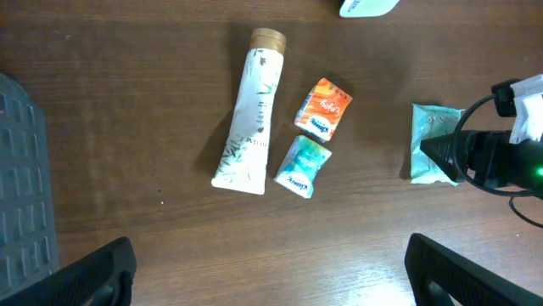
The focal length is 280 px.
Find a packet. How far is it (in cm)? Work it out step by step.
Pixel: (306, 157)
Endpoints: (291, 191), (315, 142)
Span in pixels = √((315 − 291)² + (191 − 142)²) = 55 px
Real span ≈ 7.3 cm
Depth = focal length × real span ÷ span in pixels = 280 × 7.3 ÷ 55 = 37.2 cm
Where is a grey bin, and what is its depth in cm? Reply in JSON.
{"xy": [29, 252], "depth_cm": 26.3}
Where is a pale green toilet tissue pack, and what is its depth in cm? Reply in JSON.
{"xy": [436, 119], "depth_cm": 43.9}
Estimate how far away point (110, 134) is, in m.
0.349
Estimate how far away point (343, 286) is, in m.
0.406
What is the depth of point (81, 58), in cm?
34.6
